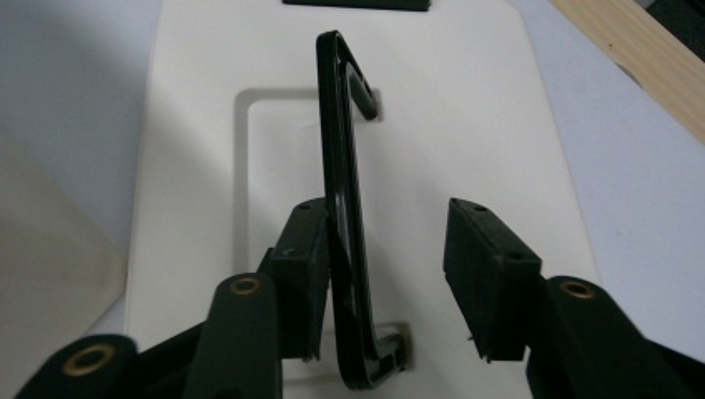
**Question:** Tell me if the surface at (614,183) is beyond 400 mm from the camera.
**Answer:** no

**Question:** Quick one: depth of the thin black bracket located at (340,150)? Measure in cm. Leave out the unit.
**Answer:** 9.3

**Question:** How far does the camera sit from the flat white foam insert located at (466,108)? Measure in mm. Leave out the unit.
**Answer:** 165

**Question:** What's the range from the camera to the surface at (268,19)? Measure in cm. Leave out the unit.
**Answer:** 15.8

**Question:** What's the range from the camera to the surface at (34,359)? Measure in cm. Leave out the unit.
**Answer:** 12.8

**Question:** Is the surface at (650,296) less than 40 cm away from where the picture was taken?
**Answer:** yes

